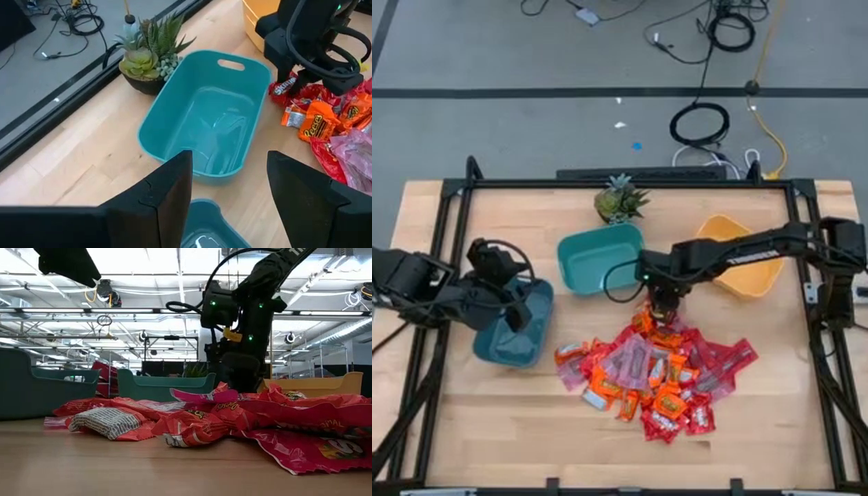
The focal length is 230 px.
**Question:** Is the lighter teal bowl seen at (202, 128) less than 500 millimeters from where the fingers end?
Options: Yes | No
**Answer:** Yes

